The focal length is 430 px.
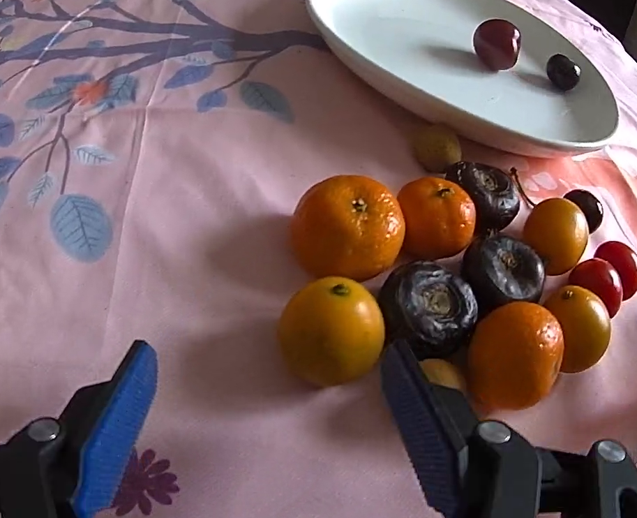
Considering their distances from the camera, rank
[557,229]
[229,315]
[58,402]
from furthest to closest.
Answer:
[557,229]
[229,315]
[58,402]

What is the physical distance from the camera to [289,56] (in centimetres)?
26.5

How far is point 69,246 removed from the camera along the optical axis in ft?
0.532

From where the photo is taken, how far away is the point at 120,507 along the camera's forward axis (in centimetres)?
11.1

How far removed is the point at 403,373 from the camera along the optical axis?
106 mm

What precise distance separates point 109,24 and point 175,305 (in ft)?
0.849

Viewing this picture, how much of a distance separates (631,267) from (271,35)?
275mm

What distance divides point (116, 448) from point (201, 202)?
127 mm

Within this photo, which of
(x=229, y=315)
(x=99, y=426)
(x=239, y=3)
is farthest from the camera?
(x=239, y=3)

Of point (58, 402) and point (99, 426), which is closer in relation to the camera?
point (99, 426)

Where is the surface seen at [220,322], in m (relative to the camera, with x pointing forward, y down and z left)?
(0.158, 0.024, 0.037)

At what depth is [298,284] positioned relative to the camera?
0.567ft

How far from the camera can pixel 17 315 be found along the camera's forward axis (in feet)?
0.460

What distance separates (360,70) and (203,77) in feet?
0.316

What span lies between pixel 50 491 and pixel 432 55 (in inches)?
13.07

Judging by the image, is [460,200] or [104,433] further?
[460,200]

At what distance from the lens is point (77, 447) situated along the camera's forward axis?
0.222 feet

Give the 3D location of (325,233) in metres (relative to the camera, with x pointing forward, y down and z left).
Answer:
(0.157, -0.009, -0.003)

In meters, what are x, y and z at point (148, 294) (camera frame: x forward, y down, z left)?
(0.158, 0.014, 0.066)

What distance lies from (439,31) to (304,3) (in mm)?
117

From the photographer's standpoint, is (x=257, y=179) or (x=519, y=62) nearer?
(x=257, y=179)

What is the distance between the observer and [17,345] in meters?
0.134

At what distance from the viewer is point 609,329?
0.500 feet
